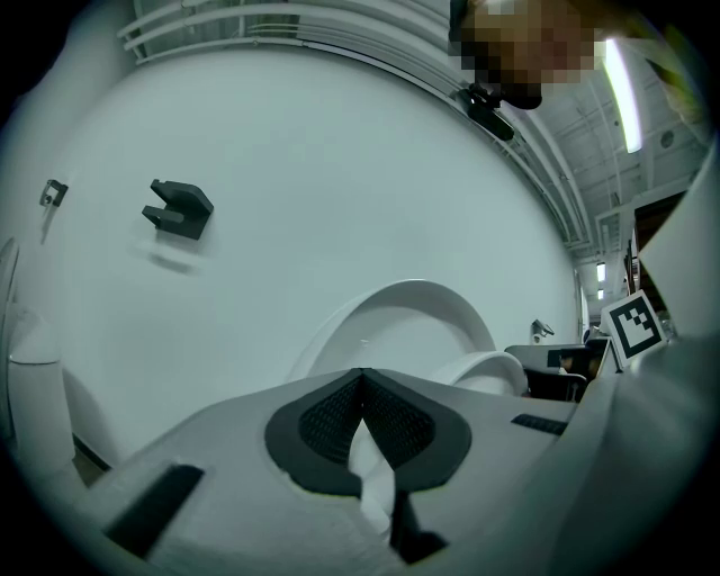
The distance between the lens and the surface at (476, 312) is 235 mm.
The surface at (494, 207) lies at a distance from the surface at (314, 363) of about 1045 mm.
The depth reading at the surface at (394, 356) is 189 mm.
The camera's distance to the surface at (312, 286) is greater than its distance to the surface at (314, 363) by 273 mm.
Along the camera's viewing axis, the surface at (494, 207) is 701 mm out.
